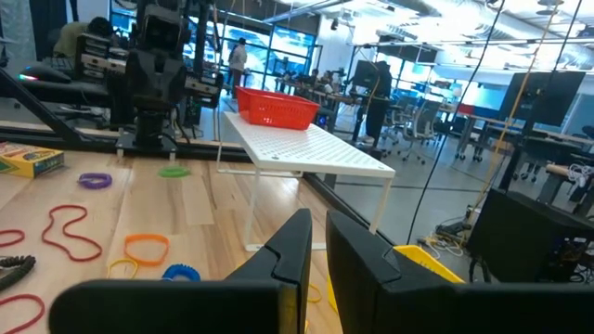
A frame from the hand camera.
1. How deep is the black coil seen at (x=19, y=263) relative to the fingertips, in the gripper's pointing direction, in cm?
15.7 centimeters
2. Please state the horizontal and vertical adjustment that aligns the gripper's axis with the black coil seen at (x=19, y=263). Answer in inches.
11.6 inches to the left, 5.7 inches down
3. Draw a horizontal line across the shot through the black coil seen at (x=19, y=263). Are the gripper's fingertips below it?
no
